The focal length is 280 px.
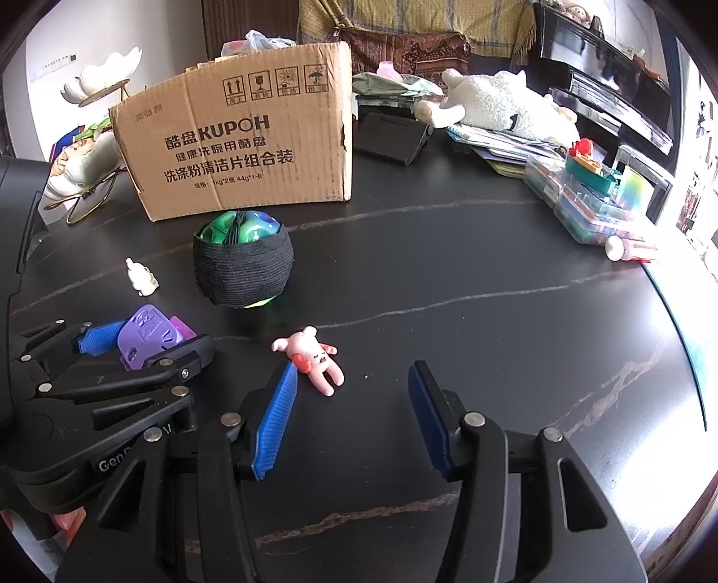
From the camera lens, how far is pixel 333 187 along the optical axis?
0.239 m

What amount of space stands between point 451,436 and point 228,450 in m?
0.064

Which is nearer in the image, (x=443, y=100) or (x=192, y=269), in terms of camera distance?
(x=192, y=269)

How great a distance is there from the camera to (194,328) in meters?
0.165

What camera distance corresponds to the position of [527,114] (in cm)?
30.3

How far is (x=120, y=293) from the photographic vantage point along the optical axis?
0.616 ft

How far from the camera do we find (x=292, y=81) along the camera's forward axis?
15.9cm

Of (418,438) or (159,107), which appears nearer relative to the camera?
(418,438)

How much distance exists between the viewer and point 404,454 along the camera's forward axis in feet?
0.377

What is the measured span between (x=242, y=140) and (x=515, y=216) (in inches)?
10.70

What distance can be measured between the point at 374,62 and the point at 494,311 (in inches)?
59.46

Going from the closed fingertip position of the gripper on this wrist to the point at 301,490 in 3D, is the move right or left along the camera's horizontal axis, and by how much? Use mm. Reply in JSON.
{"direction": "left", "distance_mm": 25}

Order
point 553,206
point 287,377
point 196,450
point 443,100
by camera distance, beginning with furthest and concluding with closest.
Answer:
point 443,100 > point 553,206 > point 287,377 > point 196,450

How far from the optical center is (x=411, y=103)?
329 mm

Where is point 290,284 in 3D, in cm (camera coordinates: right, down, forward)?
(-4.2, -0.5, 18.8)

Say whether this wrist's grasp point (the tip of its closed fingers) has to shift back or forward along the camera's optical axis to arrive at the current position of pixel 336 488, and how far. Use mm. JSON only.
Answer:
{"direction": "back", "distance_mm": 24}

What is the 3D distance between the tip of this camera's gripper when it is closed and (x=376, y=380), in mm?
21

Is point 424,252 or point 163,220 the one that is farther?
point 163,220

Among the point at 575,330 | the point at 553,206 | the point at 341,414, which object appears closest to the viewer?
the point at 341,414

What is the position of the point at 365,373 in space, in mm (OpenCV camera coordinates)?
(8, 44, 145)

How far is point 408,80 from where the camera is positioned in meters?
0.337

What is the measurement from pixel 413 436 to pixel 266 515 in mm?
84

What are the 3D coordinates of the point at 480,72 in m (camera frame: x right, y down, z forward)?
(0.712, -1.213, 1.029)

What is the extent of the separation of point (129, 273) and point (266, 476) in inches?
7.07

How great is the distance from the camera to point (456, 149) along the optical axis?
1.163ft

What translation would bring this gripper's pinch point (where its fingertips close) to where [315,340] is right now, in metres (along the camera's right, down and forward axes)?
(-0.020, -0.011, 0.017)

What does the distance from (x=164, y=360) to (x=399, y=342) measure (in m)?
0.126
